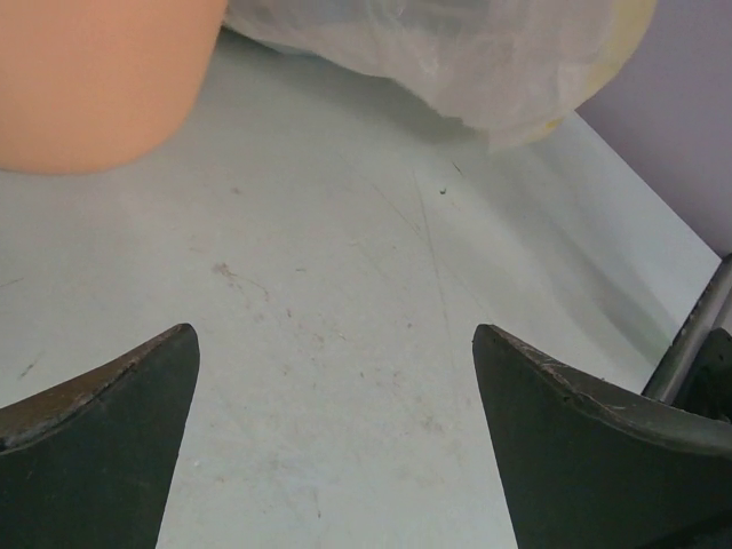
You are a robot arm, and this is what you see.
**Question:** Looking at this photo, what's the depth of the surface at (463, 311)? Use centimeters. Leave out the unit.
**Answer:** 39.8

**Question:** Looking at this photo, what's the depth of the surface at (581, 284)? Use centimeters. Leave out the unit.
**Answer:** 49.1

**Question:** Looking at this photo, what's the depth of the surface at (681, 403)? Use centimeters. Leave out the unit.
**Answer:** 44.8

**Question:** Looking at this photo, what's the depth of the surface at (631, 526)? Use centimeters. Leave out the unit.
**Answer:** 7.2

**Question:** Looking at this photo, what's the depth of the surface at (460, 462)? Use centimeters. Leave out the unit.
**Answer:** 32.4

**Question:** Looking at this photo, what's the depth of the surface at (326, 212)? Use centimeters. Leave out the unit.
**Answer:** 38.7

